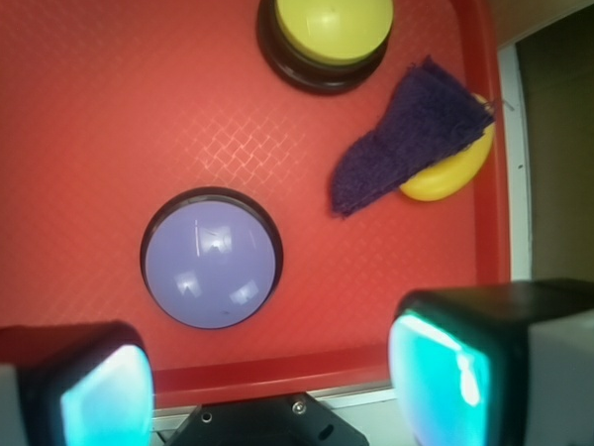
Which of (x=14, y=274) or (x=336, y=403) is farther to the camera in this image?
(x=336, y=403)

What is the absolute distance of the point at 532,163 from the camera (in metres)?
0.265

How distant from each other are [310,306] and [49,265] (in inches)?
6.70

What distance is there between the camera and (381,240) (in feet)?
0.762

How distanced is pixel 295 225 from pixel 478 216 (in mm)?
139

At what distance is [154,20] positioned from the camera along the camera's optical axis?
0.194 meters

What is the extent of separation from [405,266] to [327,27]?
0.164 meters

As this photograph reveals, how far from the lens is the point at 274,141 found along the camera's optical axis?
0.213 meters

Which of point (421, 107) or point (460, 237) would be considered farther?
point (460, 237)

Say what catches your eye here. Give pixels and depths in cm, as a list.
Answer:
- purple button (210,265): 17.5 cm
- tray (74,131): 18.7 cm

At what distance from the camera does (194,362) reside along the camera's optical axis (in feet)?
0.691

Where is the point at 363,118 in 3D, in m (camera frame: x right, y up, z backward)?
(0.046, 0.071, -0.225)

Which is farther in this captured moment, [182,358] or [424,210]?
[424,210]

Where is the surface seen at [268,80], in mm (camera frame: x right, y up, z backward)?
(-18, 93, -211)

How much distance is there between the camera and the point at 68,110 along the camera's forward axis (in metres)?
0.186

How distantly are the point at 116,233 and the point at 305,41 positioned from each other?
16.1 cm

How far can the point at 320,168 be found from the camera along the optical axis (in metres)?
0.220

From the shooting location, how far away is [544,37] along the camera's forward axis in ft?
0.770
